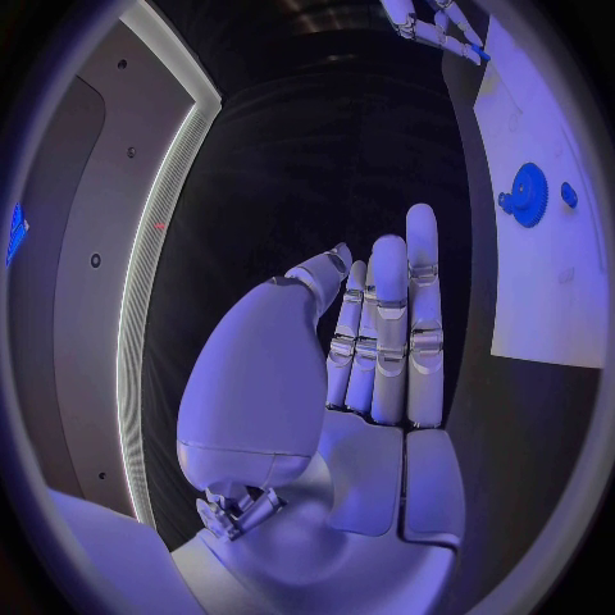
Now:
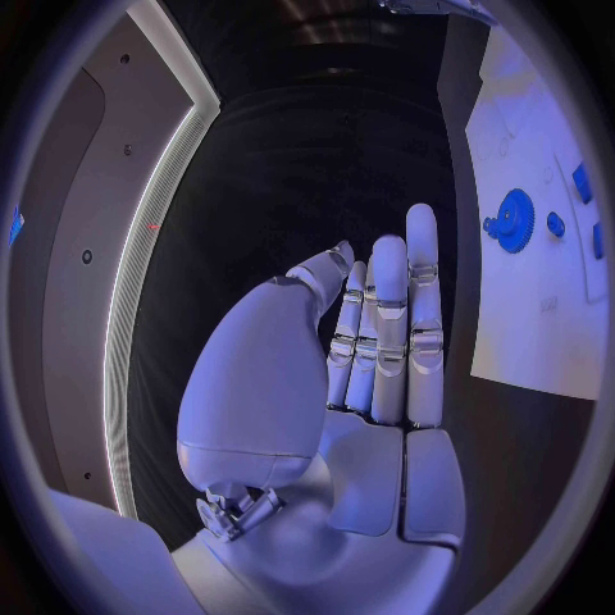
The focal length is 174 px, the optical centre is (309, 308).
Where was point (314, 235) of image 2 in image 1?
[323, 222]
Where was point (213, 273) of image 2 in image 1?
[222, 267]
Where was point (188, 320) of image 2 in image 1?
[199, 316]
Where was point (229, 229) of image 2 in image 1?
[237, 223]
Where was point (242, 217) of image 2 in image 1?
[250, 209]
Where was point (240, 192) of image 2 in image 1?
[246, 185]
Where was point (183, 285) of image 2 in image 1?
[193, 281]
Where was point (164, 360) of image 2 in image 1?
[176, 357]
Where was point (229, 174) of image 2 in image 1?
[235, 168]
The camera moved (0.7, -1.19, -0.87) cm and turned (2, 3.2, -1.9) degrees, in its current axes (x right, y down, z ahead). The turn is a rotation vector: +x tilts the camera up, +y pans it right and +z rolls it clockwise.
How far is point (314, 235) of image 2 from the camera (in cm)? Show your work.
Match in image 1: (323, 222)
Lens distortion: too large to triangulate
Depth ≈ 67.4 cm
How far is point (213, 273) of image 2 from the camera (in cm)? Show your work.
Match in image 1: (222, 267)
Lens distortion: too large to triangulate
Depth ≈ 80.8 cm
